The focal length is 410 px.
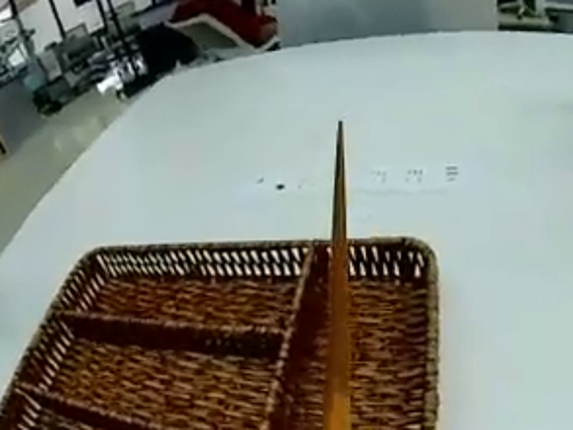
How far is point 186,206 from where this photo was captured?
0.519 m

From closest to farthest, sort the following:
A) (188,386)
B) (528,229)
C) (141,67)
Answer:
(188,386), (528,229), (141,67)

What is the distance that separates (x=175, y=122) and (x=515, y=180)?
608 mm

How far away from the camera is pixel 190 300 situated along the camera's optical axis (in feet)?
1.236

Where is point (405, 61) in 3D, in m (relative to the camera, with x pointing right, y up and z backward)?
(0.219, 0.298, -0.730)

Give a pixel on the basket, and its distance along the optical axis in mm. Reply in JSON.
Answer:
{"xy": [171, 255], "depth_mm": 382}

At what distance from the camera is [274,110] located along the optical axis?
67.9 centimetres

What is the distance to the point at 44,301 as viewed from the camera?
1.485 feet

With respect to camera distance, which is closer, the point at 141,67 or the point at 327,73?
the point at 327,73

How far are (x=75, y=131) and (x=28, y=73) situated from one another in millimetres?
2018

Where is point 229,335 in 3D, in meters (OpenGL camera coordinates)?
(-0.043, -0.087, -0.292)

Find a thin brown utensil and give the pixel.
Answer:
(339, 307)

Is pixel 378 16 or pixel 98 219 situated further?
pixel 378 16

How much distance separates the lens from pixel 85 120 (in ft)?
12.899

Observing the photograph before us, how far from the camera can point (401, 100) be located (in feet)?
1.970

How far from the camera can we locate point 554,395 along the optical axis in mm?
218

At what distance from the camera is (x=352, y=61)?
0.788 metres

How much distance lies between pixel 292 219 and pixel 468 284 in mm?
197

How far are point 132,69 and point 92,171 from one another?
4440mm
